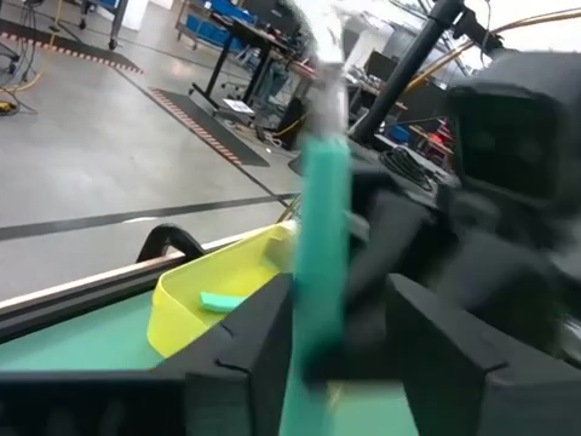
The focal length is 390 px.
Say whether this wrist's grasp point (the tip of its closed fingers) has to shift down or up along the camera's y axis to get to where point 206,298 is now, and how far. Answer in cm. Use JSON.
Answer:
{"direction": "down", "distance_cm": 6.7}

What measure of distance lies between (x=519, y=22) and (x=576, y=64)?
0.962 m

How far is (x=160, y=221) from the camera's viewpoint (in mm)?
2110

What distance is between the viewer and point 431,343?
7.5cm

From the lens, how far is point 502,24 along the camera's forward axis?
90.8 centimetres

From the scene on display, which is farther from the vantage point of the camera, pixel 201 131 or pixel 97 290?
pixel 201 131

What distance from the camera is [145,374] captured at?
1.45 inches

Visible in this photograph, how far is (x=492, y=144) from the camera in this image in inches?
5.80

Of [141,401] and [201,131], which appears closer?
[141,401]

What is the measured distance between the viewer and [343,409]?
40.4cm

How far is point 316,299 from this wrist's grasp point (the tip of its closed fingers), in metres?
0.007

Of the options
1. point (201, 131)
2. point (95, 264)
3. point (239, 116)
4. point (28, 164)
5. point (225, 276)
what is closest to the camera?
point (225, 276)

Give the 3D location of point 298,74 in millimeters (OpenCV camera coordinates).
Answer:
(89, -1578, 4331)

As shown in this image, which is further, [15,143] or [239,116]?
[239,116]

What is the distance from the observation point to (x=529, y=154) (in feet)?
0.449

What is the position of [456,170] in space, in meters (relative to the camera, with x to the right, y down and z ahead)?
(0.073, -0.021, 0.169)

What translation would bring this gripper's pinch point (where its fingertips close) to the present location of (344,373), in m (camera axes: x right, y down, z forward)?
(0.002, 0.026, 0.008)

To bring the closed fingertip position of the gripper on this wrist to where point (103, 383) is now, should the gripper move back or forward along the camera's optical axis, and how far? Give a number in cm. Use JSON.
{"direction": "back", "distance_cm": 7.3}

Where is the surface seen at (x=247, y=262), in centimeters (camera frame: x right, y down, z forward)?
(-5.7, 5.9, 52.9)

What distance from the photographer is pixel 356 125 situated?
0.978m

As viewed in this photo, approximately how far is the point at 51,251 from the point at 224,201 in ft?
3.986

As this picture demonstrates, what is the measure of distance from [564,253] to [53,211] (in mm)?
2004

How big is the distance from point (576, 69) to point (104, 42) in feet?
16.749

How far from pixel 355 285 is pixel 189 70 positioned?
5554 mm

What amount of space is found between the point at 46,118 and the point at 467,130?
9.441ft

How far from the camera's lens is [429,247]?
0.536 ft

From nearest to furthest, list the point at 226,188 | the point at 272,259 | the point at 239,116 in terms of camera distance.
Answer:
the point at 272,259 < the point at 226,188 < the point at 239,116
